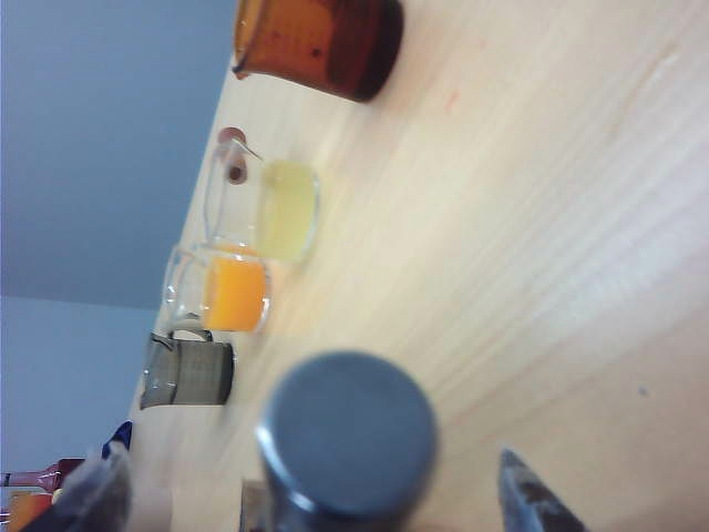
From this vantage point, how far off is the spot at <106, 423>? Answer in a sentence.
Relative to the camera, the spot at <106, 423> sits at a depth of 2330 millimeters.

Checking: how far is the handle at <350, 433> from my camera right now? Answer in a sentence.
The handle at <350, 433> sits 51 millimeters from the camera.

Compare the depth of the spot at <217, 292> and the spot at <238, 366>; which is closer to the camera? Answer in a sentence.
Of the spot at <217, 292> and the spot at <238, 366>, the camera is closer to the spot at <217, 292>.

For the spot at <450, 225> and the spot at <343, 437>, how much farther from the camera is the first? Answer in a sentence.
The difference in camera distance, the spot at <450, 225> minus the spot at <343, 437>, is 122 millimeters.

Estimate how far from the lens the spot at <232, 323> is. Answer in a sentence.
Looking through the camera, the spot at <232, 323> is about 341 millimeters away.

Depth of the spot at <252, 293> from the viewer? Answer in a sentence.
The image puts the spot at <252, 293> at a depth of 339 millimeters.

